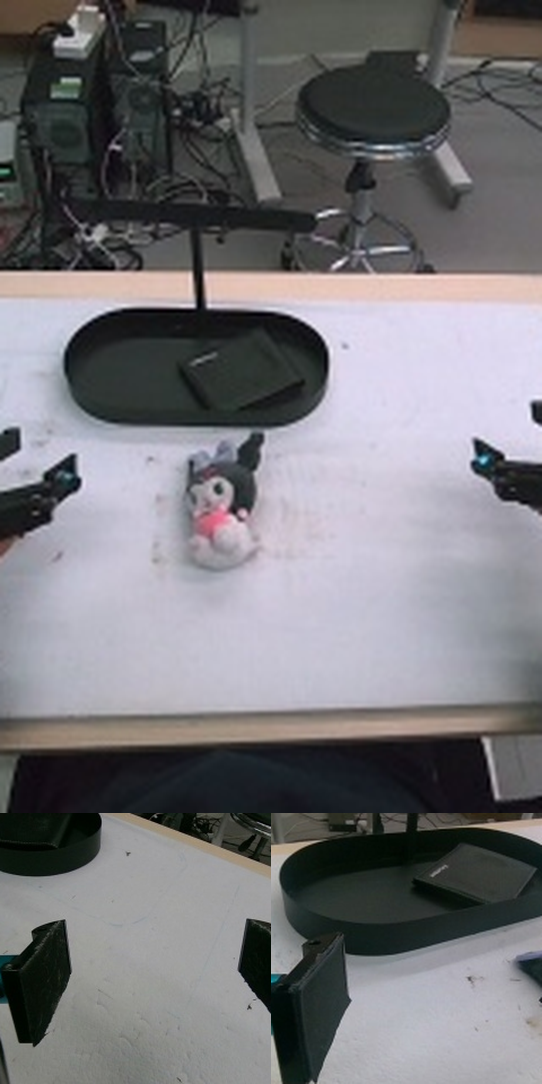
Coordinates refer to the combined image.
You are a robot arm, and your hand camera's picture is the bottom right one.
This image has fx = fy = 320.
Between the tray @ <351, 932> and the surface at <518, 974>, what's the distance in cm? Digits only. 12.9
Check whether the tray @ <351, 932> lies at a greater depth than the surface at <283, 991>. Yes
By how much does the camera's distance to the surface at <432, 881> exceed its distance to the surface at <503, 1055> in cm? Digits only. 12.5
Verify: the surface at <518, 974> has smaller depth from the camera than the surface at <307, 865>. Yes
